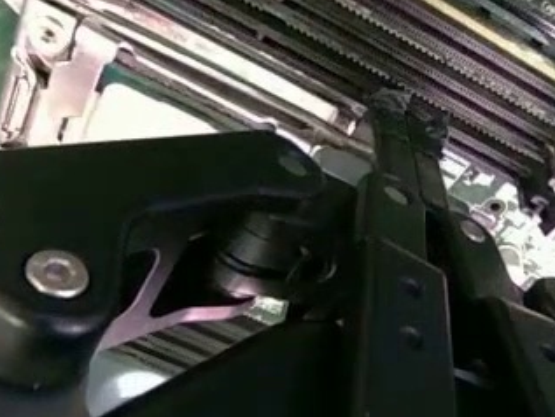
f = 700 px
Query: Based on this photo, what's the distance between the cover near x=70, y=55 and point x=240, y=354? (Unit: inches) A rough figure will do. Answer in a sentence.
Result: It comes to 4 inches.
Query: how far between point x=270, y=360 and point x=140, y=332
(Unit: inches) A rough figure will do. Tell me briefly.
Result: Looks like 1 inch.
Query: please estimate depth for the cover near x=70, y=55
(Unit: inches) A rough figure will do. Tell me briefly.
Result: About 6 inches.
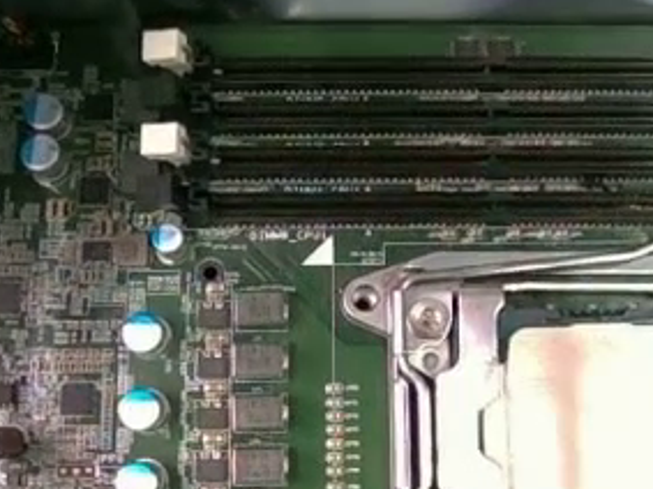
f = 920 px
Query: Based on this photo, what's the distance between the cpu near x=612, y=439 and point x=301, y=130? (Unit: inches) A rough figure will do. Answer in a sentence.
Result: It comes to 4 inches.
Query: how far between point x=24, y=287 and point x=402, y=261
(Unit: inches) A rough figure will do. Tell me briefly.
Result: Looks like 3 inches.
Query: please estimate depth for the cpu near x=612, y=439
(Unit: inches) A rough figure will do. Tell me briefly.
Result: About 7 inches.
